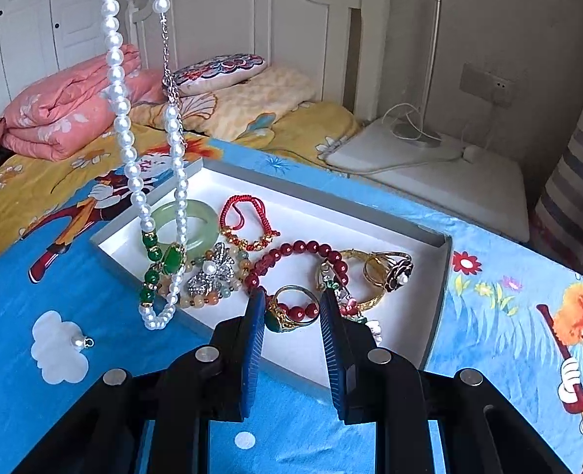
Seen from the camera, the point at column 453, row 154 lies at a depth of 0.736 m.
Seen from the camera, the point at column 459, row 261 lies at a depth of 0.265 m.
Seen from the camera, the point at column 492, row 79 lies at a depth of 0.665 m.
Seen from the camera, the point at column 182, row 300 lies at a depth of 0.223 m.
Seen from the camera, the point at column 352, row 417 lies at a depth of 0.068 m.
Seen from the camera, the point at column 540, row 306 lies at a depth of 0.218 m.
